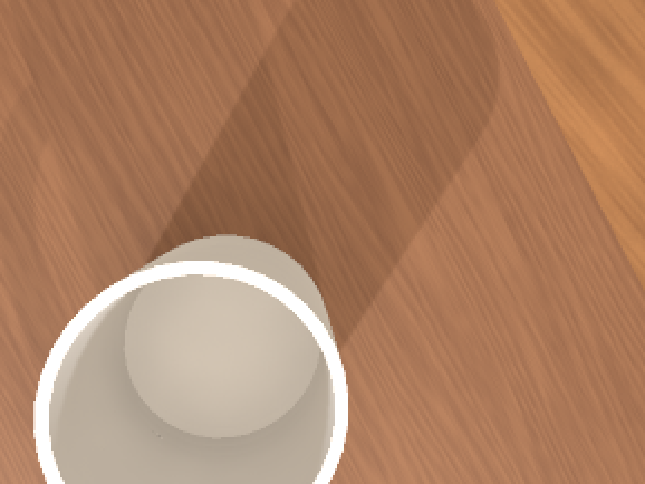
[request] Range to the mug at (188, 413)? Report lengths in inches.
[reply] 14.0
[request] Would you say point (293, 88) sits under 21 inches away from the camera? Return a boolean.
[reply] true
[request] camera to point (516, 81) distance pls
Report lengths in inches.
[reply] 14.0
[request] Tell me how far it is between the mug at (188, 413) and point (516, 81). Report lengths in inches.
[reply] 6.0
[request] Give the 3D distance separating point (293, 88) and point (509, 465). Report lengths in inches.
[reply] 5.8
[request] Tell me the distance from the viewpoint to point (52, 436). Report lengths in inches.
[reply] 9.8
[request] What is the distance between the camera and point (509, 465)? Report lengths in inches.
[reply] 14.3
